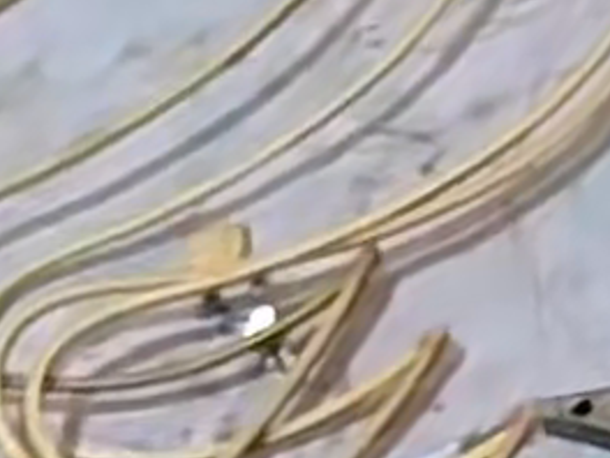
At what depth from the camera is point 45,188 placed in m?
0.532

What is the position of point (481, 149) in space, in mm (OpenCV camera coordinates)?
(59, -27, 524)

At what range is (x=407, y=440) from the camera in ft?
1.543

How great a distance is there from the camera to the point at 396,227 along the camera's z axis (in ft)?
1.670

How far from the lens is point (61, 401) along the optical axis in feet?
1.611

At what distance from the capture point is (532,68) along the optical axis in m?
0.542

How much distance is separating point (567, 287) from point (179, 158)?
138mm

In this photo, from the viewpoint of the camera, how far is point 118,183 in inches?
20.94

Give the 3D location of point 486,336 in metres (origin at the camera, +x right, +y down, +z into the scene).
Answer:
(0.057, 0.034, 0.493)

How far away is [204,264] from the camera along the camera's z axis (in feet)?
1.661

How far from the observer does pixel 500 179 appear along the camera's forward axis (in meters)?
0.516

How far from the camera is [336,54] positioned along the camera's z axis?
554mm

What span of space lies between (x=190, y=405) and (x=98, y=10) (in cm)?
16.4

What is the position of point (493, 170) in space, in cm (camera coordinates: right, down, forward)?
(6.2, -1.9, 51.9)

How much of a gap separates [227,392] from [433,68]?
13.9cm
